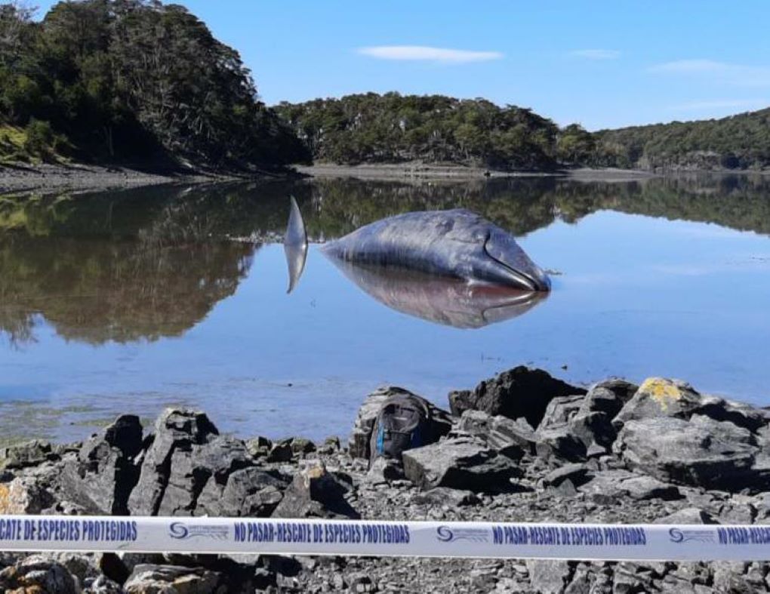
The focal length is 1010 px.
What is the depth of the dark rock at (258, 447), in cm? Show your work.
Edge pixels: (244, 444), (272, 444)
Actual size: about 24.2 cm
Size in the image = 272 - 244 = 28 px
Distance = focal length * actual size / size in the image = 1010 * 24.2 / 28 = 872.9 cm
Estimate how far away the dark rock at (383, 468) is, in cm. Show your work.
Edge pixels: (367, 474), (404, 473)
Actual size: about 28.8 cm
Size in the image = sqrt((404 - 367)^2 + (474 - 473)^2) = 37 px
Distance = focal length * actual size / size in the image = 1010 * 28.8 / 37 = 786.2 cm
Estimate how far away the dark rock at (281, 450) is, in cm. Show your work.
Edge pixels: (267, 455), (293, 455)
Actual size: about 22.1 cm
Size in the image = 293 - 267 = 26 px
Distance = focal length * actual size / size in the image = 1010 * 22.1 / 26 = 858.5 cm
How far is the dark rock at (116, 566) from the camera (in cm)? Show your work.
Edge pixels: (100, 557), (128, 578)
Actual size: about 19.4 cm
Size in the image = sqrt((128 - 100)^2 + (578 - 557)^2) = 35 px
Distance = focal length * actual size / size in the image = 1010 * 19.4 / 35 = 559.8 cm
